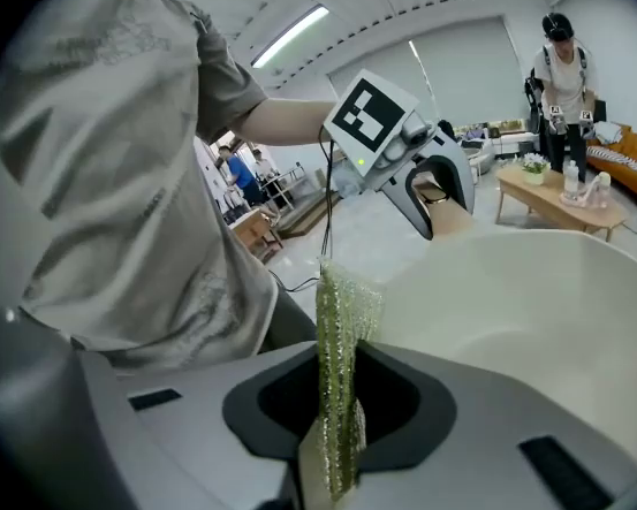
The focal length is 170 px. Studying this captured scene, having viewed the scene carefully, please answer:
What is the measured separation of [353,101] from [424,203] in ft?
0.513

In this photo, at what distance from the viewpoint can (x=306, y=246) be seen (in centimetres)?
267.2

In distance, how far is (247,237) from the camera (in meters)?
2.451

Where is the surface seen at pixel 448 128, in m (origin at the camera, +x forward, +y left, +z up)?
(2.276, -2.345, 2.423)

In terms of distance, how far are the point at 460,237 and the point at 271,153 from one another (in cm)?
514.0

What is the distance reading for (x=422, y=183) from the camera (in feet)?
0.768

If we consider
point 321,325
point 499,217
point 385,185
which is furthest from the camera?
point 499,217

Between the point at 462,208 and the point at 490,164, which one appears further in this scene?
the point at 490,164

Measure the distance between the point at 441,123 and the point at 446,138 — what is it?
3821 mm

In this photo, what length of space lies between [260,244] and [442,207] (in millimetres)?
2800

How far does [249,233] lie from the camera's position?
246.5 cm

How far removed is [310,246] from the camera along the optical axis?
8.611 feet

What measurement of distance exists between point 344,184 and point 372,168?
11.967ft

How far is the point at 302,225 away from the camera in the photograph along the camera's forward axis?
309.7 centimetres

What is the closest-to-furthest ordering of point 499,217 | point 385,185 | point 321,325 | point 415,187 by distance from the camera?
point 321,325 → point 385,185 → point 415,187 → point 499,217

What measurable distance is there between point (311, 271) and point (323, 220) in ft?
4.246

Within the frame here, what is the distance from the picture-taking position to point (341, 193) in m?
3.663

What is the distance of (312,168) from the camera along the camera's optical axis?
13.302ft

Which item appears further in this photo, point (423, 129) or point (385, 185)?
point (385, 185)

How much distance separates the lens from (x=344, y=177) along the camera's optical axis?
3.422 m

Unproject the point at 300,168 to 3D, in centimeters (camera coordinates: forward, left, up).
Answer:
(409.0, 49.2, 213.8)

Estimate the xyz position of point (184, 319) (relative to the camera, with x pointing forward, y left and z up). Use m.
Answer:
(0.226, 0.204, -0.095)
